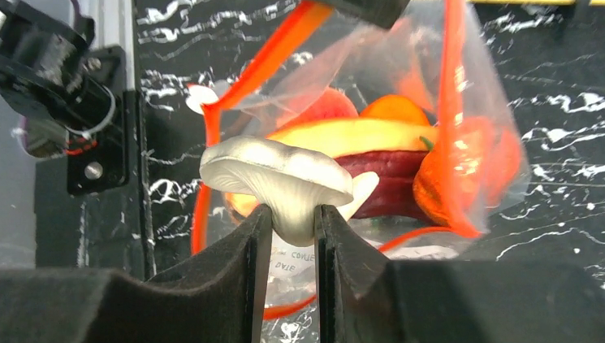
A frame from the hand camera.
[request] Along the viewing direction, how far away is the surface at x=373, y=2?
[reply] 13.6 cm
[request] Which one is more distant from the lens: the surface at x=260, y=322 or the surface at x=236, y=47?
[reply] The surface at x=236, y=47
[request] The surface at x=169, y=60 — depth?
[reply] 45.4 cm
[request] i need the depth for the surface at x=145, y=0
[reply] 49.4 cm
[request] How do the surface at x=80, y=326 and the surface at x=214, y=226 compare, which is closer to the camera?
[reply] The surface at x=80, y=326
